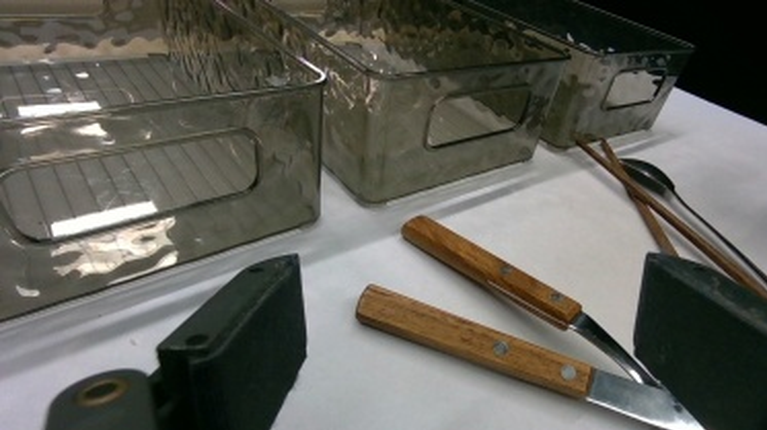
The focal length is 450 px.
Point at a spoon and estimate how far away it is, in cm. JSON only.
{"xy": [642, 169], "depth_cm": 33.8}
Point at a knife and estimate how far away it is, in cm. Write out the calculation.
Location: (391, 313)
Opposite edges: (533, 384), (545, 351)
Span in the image = sqrt((545 - 533)^2 + (384 - 351)^2) = 35 px
Real span ≈ 1.4 cm
Depth = focal length * real span / span in the image = 450 * 1.4 / 35 = 18.0 cm
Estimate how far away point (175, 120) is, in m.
0.16
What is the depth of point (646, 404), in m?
0.17
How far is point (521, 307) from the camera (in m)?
0.21
